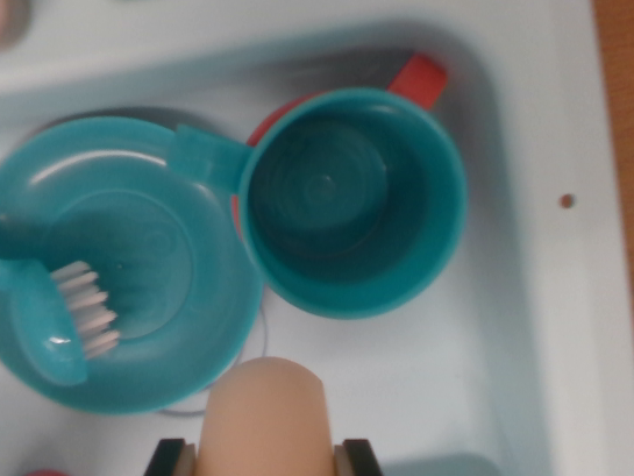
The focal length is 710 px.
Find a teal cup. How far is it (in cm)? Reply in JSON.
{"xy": [348, 185], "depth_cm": 21.9}
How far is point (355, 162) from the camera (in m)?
0.217
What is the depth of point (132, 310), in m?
0.241
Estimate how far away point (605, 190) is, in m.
0.180
